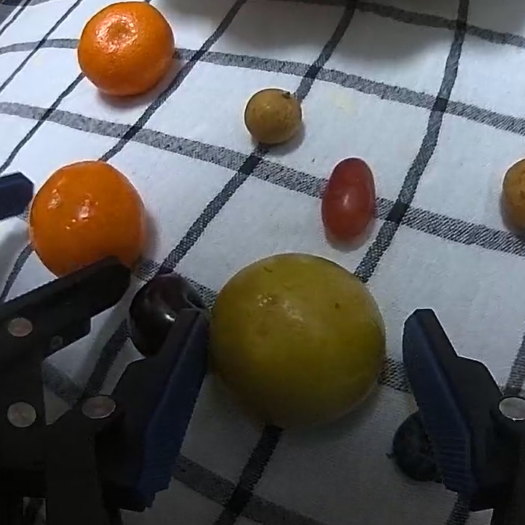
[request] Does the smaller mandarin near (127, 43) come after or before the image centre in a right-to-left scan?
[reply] after
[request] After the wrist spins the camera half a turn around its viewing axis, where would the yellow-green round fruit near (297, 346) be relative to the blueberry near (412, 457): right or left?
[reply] right
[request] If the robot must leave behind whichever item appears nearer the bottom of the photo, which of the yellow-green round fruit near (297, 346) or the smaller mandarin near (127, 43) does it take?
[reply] the smaller mandarin
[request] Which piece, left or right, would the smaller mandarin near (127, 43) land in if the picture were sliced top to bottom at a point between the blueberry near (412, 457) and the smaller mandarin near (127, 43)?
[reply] left
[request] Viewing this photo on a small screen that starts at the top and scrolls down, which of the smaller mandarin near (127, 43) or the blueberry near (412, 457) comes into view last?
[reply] the blueberry
